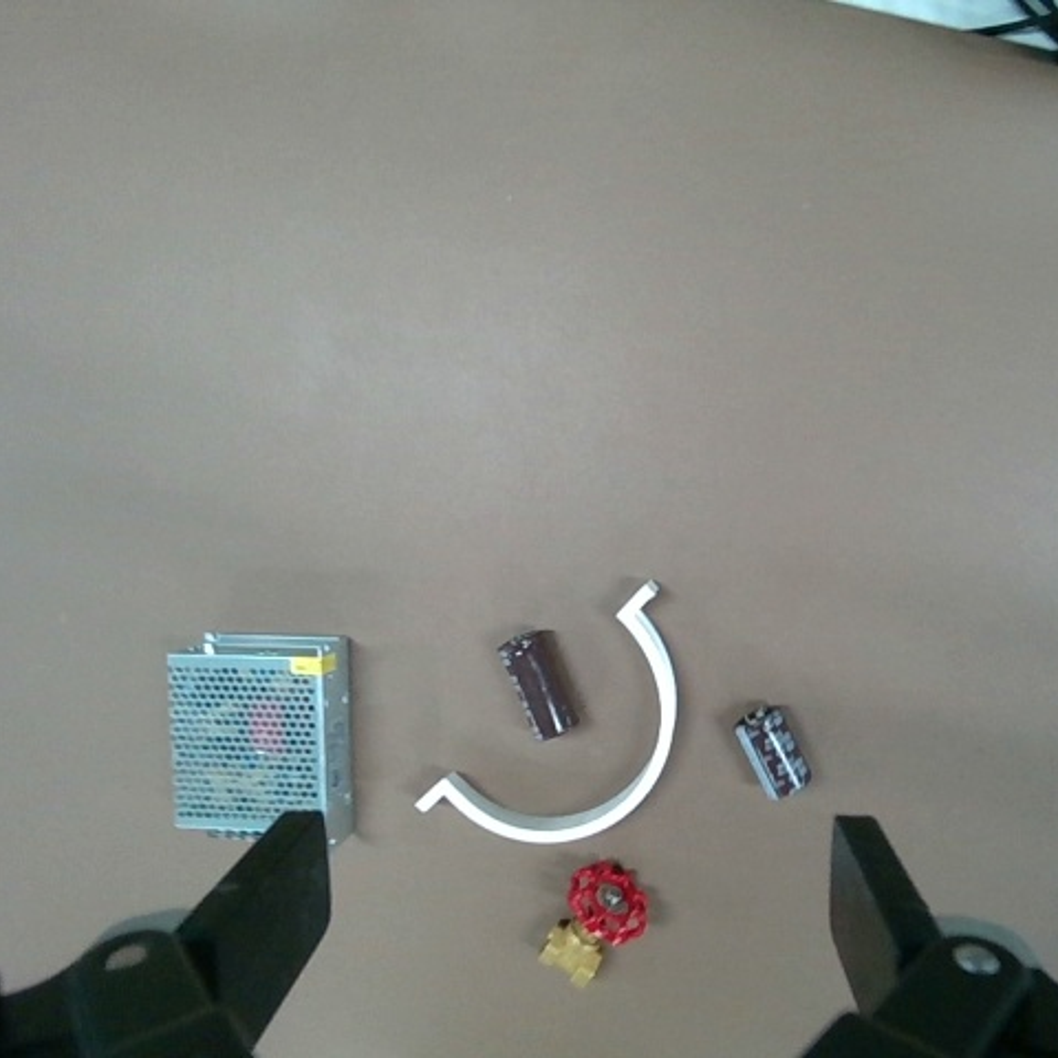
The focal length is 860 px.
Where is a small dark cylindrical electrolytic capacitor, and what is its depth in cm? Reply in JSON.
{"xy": [530, 655], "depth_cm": 50.8}
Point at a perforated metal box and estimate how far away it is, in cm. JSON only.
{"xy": [261, 704], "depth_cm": 51.5}
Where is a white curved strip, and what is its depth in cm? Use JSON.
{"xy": [510, 825], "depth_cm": 51.7}
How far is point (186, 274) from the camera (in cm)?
53.8
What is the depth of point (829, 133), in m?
0.491
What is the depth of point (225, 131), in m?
0.529
